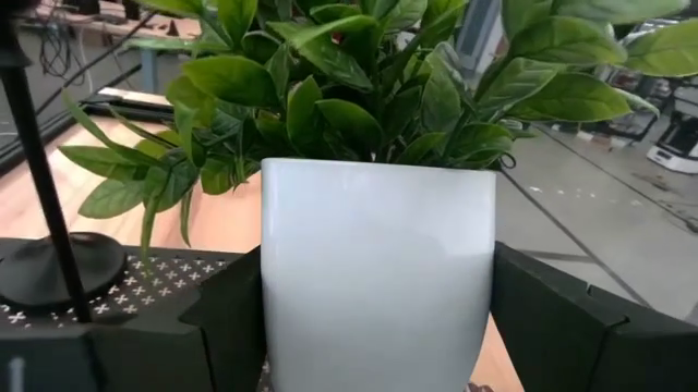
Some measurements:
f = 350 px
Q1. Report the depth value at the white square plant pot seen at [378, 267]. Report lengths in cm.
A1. 8

